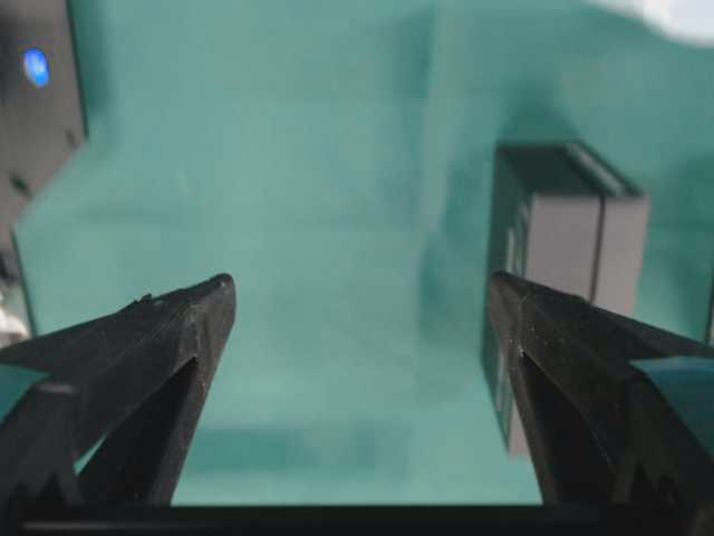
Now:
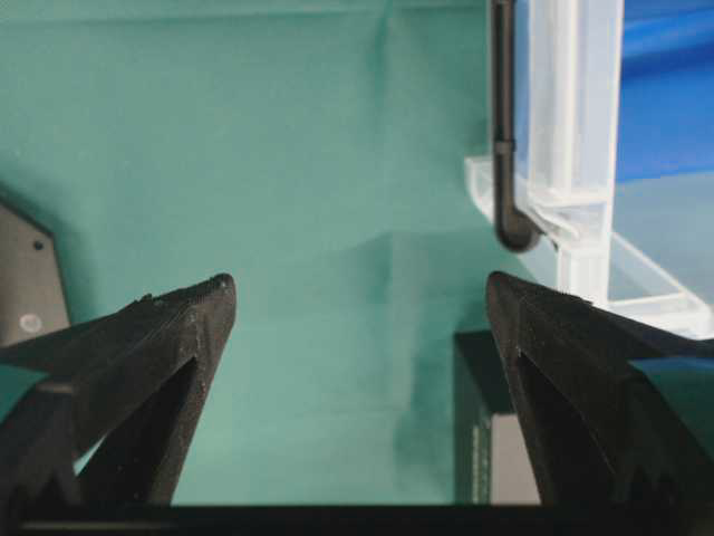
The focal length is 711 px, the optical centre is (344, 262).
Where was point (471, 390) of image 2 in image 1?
[513, 193]
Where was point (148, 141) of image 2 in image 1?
out of view
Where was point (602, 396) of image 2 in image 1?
on the gripper
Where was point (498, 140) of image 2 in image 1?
out of view
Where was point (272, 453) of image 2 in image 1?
[290, 268]
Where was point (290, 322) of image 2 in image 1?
[320, 113]
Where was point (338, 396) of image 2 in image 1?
[366, 209]
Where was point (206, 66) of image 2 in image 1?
out of view
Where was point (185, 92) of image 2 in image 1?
out of view
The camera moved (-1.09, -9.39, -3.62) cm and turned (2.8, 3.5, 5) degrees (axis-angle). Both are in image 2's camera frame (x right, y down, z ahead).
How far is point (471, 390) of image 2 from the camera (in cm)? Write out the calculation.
Same point in image 1: (513, 193)
Lens distortion: small
Corrected for the turn = (513, 193) rotated by (-2.8, -3.5, -5) degrees = (462, 216)
Disparity in y = 216 - 390 = -174 px
Pixels from centre = 216 - 262 = -46 px
Depth = (focal length * move down - pixels from centre * move ahead) / disparity = (711 * (-9.39) - (-46) * (-3.62)) / (-174) = (-6676.29 - 166.52) / (-174) = -6842.81 / (-174) = 39.3 cm
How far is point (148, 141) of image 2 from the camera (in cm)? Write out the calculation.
Same point in image 1: out of view, so can't triangulate
Estimated depth ≈ 37.2 cm
